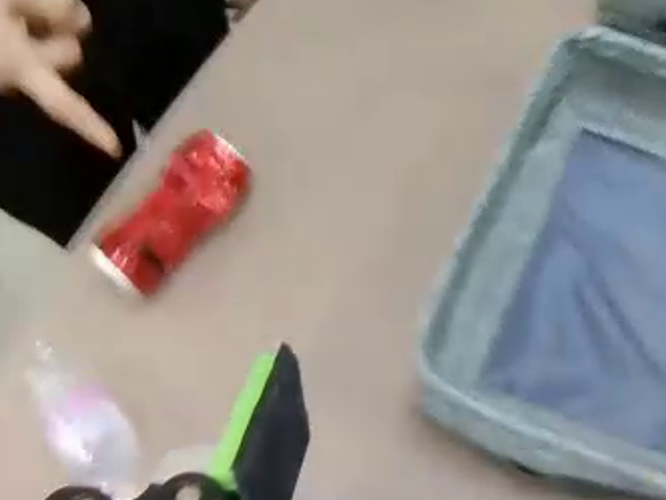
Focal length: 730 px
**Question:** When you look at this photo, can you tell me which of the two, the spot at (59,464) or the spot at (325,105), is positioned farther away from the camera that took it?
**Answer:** The spot at (325,105).

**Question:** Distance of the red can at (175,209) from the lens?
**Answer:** 502 mm.

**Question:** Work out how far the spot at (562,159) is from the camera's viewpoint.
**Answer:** 510 mm.

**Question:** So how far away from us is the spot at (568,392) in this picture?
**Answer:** 440 mm.

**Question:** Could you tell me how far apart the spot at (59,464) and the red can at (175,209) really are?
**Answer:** 202 mm.

